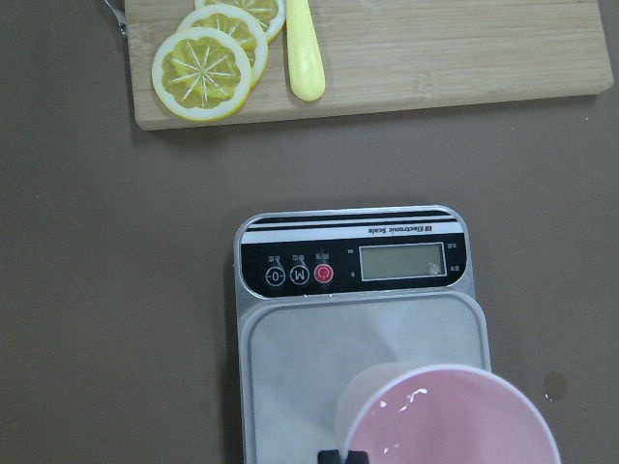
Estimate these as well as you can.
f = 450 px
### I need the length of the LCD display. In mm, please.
52 millimeters

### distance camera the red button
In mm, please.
269 millimeters

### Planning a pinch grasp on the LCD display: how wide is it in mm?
20 millimeters

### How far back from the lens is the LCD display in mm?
278 millimeters

